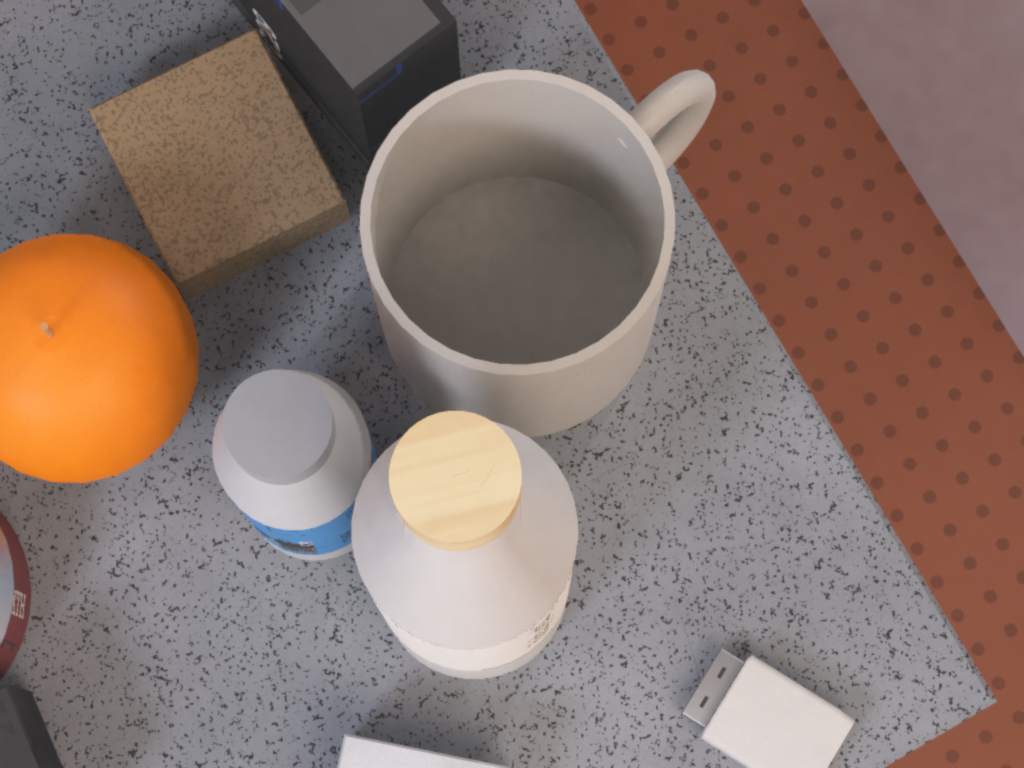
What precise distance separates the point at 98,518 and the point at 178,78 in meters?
0.14

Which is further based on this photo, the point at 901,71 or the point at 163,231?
the point at 901,71

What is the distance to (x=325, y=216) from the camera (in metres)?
0.76

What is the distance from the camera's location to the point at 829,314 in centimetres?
148.2

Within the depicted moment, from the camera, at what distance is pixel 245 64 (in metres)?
0.77

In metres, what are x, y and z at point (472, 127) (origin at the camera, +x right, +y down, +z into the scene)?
(-0.012, -0.078, 0.719)

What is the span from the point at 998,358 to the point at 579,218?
0.76 metres

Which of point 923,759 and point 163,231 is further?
point 923,759

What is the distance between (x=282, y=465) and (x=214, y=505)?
131 millimetres

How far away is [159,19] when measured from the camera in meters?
0.80

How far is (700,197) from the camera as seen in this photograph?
1.50 meters

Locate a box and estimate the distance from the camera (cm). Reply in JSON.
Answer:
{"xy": [220, 164], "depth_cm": 76.0}

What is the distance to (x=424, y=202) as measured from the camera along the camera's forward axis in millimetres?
764

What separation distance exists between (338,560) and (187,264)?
0.350 ft

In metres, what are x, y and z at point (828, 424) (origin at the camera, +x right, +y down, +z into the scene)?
(0.103, 0.013, 0.770)

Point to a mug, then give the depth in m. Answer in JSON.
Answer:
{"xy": [525, 241], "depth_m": 0.776}

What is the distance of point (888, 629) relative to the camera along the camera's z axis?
75.6 cm

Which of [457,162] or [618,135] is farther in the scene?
[457,162]

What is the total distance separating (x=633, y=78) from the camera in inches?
59.53
